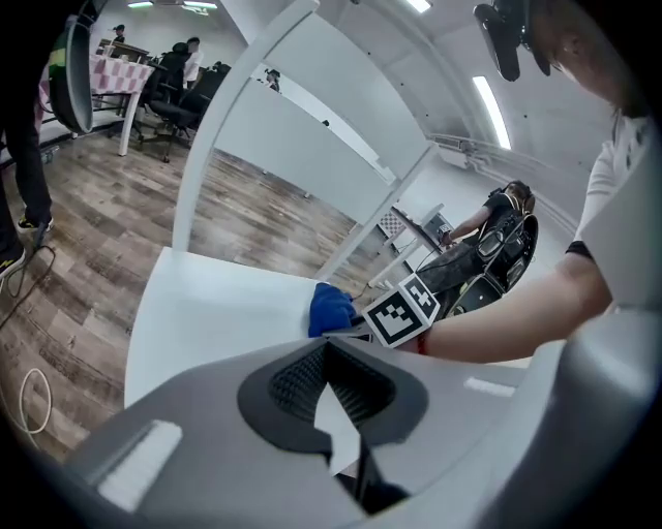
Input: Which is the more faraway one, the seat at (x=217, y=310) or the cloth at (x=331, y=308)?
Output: The cloth
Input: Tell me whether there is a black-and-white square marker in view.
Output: Yes, black-and-white square markers are visible near the person's wrist.
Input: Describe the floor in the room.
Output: Wood-look planks
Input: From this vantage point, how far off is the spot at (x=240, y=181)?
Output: 147.5 cm
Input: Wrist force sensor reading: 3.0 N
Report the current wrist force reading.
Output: 3.0 N
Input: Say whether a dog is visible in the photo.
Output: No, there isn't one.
